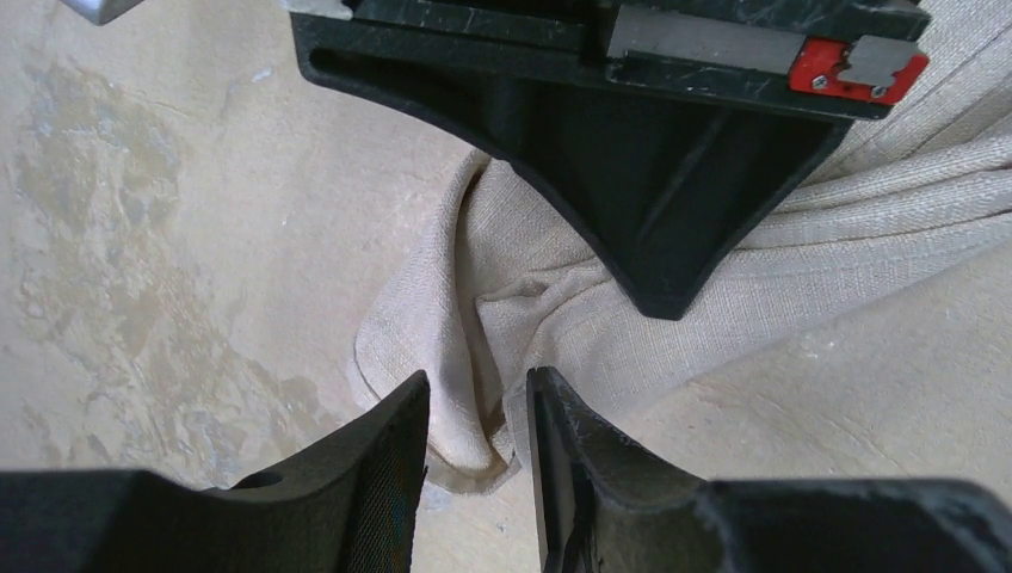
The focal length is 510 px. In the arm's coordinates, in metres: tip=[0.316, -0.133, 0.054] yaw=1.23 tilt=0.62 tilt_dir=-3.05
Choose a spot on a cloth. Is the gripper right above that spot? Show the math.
Cloth: at (504, 303)
Going straight down, the gripper lands at: (511, 348)
Error right in the image ~ -0.002 m
Error up in the image ~ 0.015 m
Image right, in the arm's axes = (cos(yaw), sin(yaw)) = (cos(1.23), sin(1.23)) = (0.334, 0.942)
Image up, in the arm's axes = (-sin(yaw), cos(yaw)) = (-0.942, 0.334)
Move = error right * image right + error up * image up = -0.002 * (0.334, 0.942) + 0.015 * (-0.942, 0.334) = (-0.015, 0.003) m
Goal = tip + move = (0.316, -0.133) + (-0.015, 0.003) = (0.301, -0.130) m
Length of the move = sqrt((-0.015)**2 + 0.003**2) = 0.015 m
Lined up (within 0.02 m)? 0.015 < 0.02, so yes
